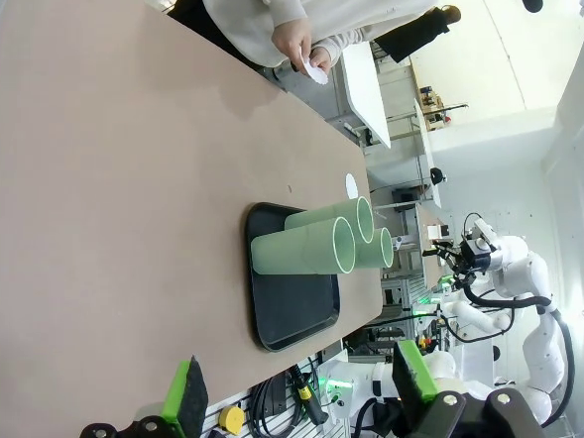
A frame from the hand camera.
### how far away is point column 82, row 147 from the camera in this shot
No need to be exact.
35 cm

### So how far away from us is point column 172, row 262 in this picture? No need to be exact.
45 cm

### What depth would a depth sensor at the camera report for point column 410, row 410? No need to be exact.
10 cm

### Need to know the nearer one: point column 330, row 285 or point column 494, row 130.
point column 330, row 285

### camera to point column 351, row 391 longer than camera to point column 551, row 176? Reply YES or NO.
NO

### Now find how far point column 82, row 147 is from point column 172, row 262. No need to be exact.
18 cm

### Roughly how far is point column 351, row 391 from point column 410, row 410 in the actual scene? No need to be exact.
104 cm

